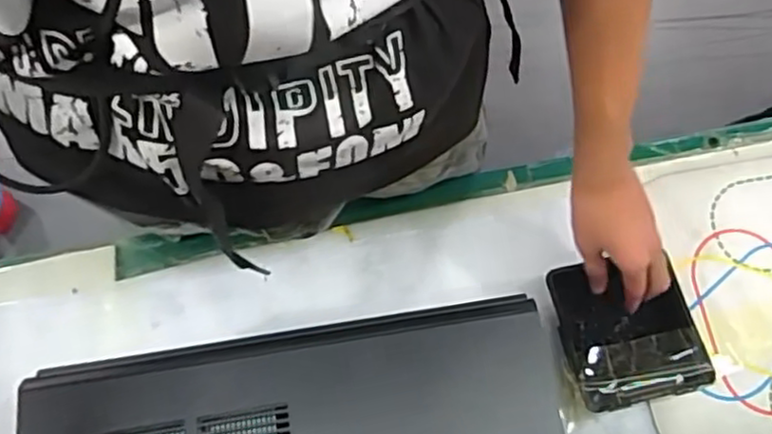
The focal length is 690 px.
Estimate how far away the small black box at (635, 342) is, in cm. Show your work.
Opposite edges: (577, 264), (614, 411)
Actual span ≈ 14.2 cm
Apparent span = √((614 - 577)² + (411 - 264)²) = 152 px
Distance = focal length × actual span / apparent span = 690 × 14.2 / 152 = 64.5 cm
